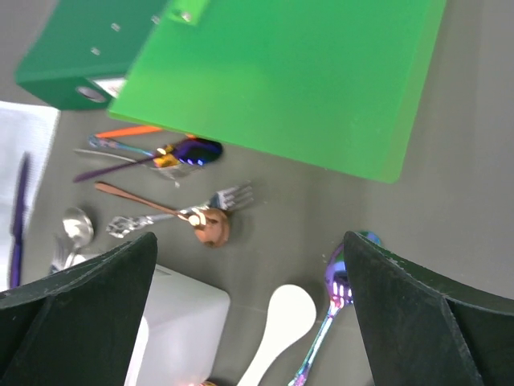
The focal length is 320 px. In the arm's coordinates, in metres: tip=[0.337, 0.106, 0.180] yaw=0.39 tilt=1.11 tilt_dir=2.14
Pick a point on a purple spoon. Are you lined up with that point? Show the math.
Purple spoon: at (336, 275)
Spot straight below the gripper: (310, 250)
Gap right in the picture ≈ 0.024 m
Gap up in the picture ≈ -0.022 m
Picture right, in the arm's axes = (cos(yaw), sin(yaw)) = (cos(0.39), sin(0.39)) = (0.925, 0.380)
Picture up, in the arm's axes = (-sin(yaw), cos(yaw)) = (-0.380, 0.925)
Move = gap right × picture right + gap up × picture up = 0.024 × (0.925, 0.380) + (-0.022) × (-0.380, 0.925) = (0.031, -0.011) m
Target = tip + move = (0.337, 0.106) + (0.031, -0.011) = (0.368, 0.095) m
Length of the move = √(0.031² + (-0.011)²) = 0.033 m
Lined up (within 0.02 m)? 0.033 ≥ 0.02, so no
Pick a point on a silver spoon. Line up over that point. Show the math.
Silver spoon: at (77, 224)
Spot straight below the gripper: (310, 250)
Gap right in the picture ≈ -0.277 m
Gap up in the picture ≈ 0.033 m
Picture right, in the arm's axes = (cos(yaw), sin(yaw)) = (cos(0.39), sin(0.39)) = (0.925, 0.380)
Picture up, in the arm's axes = (-sin(yaw), cos(yaw)) = (-0.380, 0.925)
Move = gap right × picture right + gap up × picture up = -0.277 × (0.925, 0.380) + 0.033 × (-0.380, 0.925) = (-0.269, -0.075) m
Target = tip + move = (0.337, 0.106) + (-0.269, -0.075) = (0.068, 0.031) m
Length of the move = √((-0.269)² + (-0.075)²) = 0.279 m
Lined up already (within 0.02 m)? 0.279 ≥ 0.02, so no
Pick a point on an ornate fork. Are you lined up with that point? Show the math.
Ornate fork: at (229, 200)
Spot straight below the gripper: (310, 250)
Gap right in the picture ≈ -0.083 m
Gap up in the picture ≈ 0.053 m
Picture right, in the arm's axes = (cos(yaw), sin(yaw)) = (cos(0.39), sin(0.39)) = (0.925, 0.380)
Picture up, in the arm's axes = (-sin(yaw), cos(yaw)) = (-0.380, 0.925)
Move = gap right × picture right + gap up × picture up = -0.083 × (0.925, 0.380) + 0.053 × (-0.380, 0.925) = (-0.097, 0.017) m
Target = tip + move = (0.337, 0.106) + (-0.097, 0.017) = (0.240, 0.123) m
Length of the move = √((-0.097)² + 0.017²) = 0.098 m
Lined up (within 0.02 m)? 0.098 ≥ 0.02, so no
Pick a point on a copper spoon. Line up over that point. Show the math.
Copper spoon: at (211, 225)
Spot straight below the gripper: (310, 250)
Gap right in the picture ≈ -0.092 m
Gap up in the picture ≈ 0.025 m
Picture right, in the arm's axes = (cos(yaw), sin(yaw)) = (cos(0.39), sin(0.39)) = (0.925, 0.380)
Picture up, in the arm's axes = (-sin(yaw), cos(yaw)) = (-0.380, 0.925)
Move = gap right × picture right + gap up × picture up = -0.092 × (0.925, 0.380) + 0.025 × (-0.380, 0.925) = (-0.095, -0.012) m
Target = tip + move = (0.337, 0.106) + (-0.095, -0.012) = (0.242, 0.094) m
Length of the move = √((-0.095)² + (-0.012)²) = 0.096 m
Lined up already (within 0.02 m)? 0.096 ≥ 0.02, so no
